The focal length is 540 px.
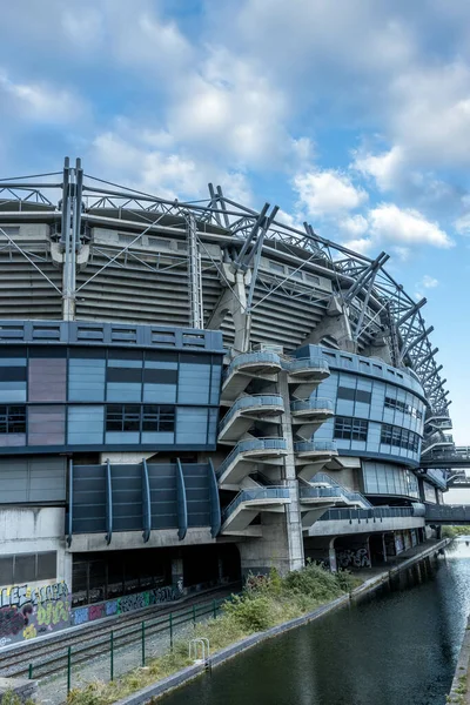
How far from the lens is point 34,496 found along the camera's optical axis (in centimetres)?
3875

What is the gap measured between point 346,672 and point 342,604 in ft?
50.4

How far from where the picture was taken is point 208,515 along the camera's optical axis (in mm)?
39031

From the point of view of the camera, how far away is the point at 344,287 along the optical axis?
203 ft

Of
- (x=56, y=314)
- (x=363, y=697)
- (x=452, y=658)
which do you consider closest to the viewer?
(x=363, y=697)

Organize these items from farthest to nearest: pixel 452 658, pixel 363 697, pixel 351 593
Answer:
pixel 351 593 > pixel 452 658 > pixel 363 697

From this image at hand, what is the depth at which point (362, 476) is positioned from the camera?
5481 cm

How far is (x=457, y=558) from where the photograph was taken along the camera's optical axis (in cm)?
6694

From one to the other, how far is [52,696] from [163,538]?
778 inches

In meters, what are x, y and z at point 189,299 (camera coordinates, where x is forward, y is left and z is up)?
(47.03, 3.94, 4.66)

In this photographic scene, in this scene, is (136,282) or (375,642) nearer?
(375,642)

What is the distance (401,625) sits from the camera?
2752cm

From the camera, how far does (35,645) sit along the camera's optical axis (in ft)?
92.6

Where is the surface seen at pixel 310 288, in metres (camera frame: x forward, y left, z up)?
(56.84, -7.99, 6.75)

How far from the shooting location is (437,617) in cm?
2936

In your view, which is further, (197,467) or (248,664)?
(197,467)

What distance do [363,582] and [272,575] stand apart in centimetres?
1088

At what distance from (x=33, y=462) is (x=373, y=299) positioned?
142ft

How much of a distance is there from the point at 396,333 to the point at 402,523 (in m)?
27.2

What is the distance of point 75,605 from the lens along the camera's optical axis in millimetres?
35312

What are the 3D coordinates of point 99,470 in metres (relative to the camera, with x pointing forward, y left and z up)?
(37.72, 9.49, -8.26)

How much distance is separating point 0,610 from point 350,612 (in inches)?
766

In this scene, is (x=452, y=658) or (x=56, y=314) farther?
(x=56, y=314)
